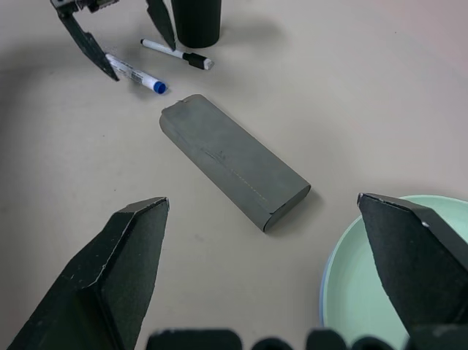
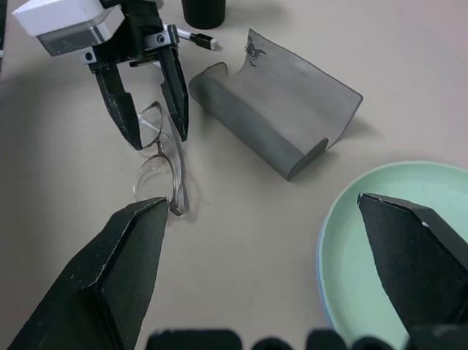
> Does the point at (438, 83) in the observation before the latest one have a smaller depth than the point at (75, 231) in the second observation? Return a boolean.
False
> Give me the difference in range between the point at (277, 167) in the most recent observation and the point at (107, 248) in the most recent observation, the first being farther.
17.8cm
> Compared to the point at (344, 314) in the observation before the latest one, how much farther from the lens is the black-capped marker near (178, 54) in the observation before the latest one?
16.6cm
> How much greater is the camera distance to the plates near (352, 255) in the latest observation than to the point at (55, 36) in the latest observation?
5.8cm
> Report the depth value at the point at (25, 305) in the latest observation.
19.4cm
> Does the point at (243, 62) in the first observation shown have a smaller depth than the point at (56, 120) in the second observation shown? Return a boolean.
False
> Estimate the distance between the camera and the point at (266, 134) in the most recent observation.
24.2cm
